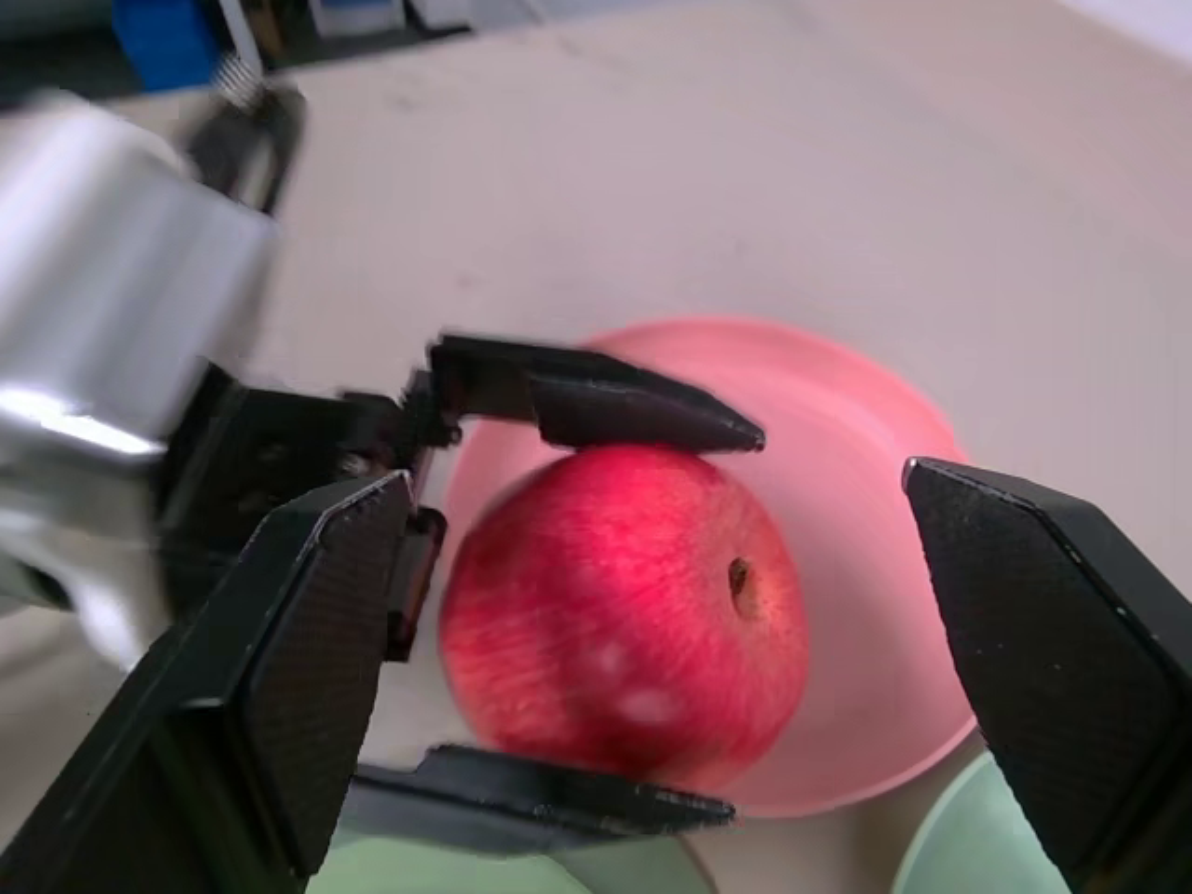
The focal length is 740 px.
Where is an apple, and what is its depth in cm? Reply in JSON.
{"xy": [623, 628], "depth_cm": 12.8}
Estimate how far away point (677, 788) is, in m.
0.133
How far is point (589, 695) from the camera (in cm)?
12.6
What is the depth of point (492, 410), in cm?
16.5
